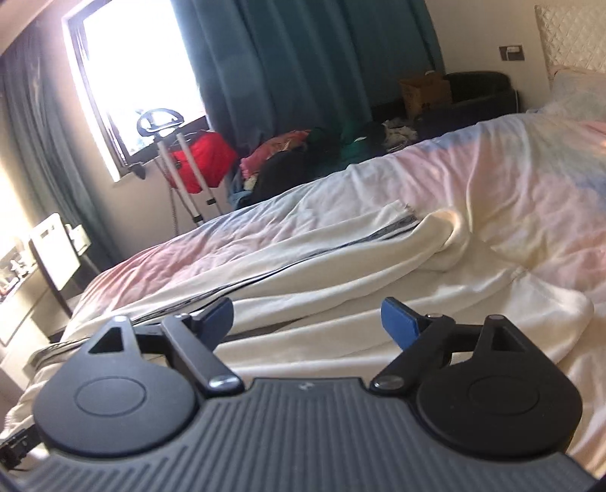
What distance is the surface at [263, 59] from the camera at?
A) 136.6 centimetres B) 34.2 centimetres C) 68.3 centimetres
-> A
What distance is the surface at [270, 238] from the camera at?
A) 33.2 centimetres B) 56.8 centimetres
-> B
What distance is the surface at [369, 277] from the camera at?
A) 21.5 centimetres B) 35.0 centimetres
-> B
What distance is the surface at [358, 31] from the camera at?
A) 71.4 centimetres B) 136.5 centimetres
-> B
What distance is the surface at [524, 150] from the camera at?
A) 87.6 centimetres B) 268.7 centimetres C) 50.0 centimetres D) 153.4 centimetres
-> C
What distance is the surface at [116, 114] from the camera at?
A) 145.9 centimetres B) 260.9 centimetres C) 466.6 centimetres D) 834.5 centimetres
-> A
